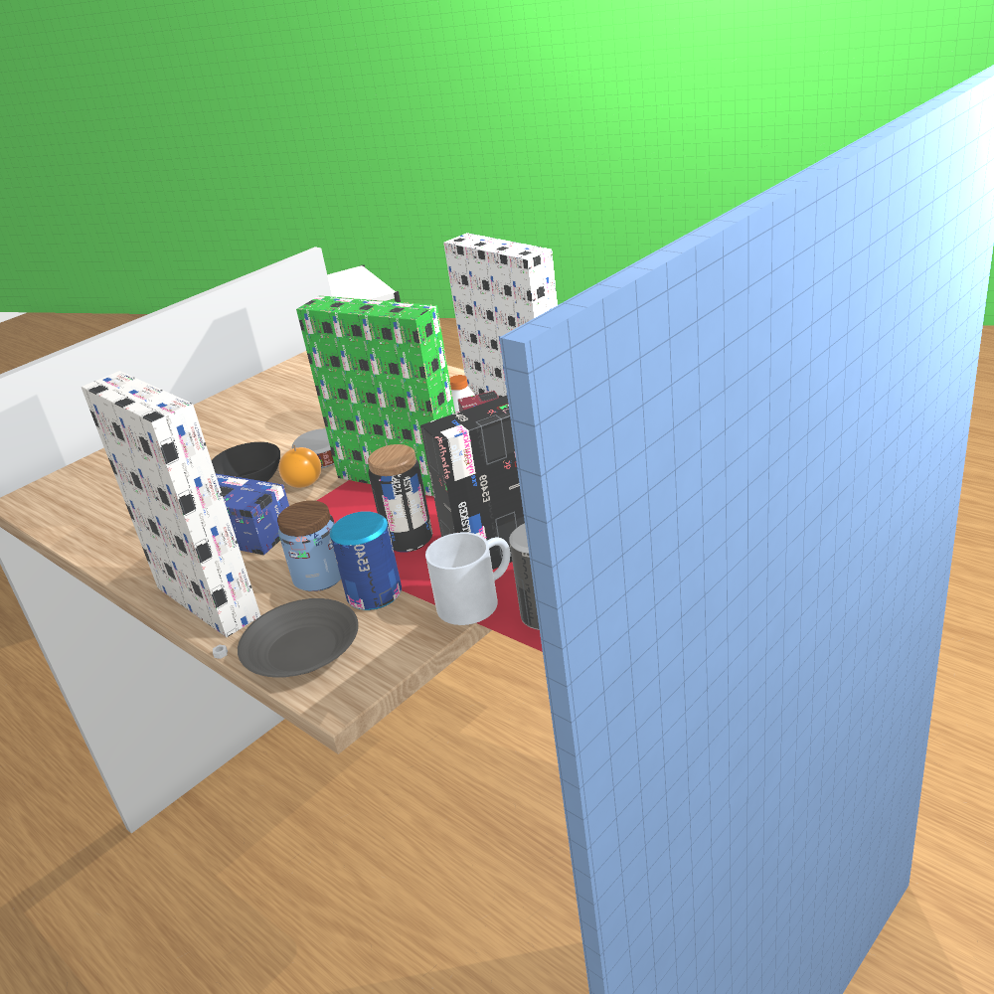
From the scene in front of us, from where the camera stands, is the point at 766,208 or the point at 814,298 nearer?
the point at 766,208

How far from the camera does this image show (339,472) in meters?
1.590

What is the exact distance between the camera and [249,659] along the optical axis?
1.205 m

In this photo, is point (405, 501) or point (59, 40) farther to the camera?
point (59, 40)

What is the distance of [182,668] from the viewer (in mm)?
2076

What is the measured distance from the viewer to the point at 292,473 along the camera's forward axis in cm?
155.1

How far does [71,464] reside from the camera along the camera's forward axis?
1.770 m

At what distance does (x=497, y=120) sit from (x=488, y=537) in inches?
117.53

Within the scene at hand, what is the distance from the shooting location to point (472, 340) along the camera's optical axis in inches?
66.31

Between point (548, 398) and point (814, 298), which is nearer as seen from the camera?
point (548, 398)

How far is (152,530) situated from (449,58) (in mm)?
3060

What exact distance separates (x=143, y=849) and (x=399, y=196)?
2.939m

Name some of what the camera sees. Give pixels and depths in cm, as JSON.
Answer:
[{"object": "mug", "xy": [466, 583], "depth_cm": 120.4}, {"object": "bowl", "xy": [248, 461], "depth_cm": 165.5}]

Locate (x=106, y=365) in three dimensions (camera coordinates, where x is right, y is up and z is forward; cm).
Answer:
(-69.7, 23.5, 177.4)

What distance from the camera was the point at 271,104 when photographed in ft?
13.670

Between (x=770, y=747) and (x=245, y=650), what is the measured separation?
0.626 m

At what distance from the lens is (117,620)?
1.931m

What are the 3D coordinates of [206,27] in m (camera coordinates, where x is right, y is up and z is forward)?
(-1.195, 1.930, 4.084)
